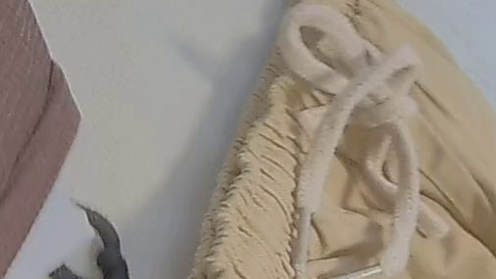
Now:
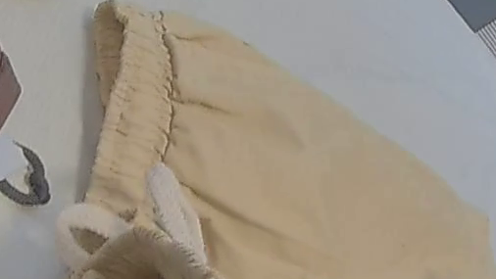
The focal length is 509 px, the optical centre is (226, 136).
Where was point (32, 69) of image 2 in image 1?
[95, 89]
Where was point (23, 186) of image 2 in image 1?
[90, 272]
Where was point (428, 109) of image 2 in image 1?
out of view
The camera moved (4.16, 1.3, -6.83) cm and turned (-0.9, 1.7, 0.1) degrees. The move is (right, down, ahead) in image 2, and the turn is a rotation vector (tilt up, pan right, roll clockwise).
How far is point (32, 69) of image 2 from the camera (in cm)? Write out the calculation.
Same point in image 1: (95, 89)
Lens distortion: too large to triangulate
Estimated depth ≈ 21.1 cm
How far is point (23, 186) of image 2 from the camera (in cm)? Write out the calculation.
Same point in image 1: (90, 272)
Lens distortion: too large to triangulate
Estimated depth ≈ 18.3 cm
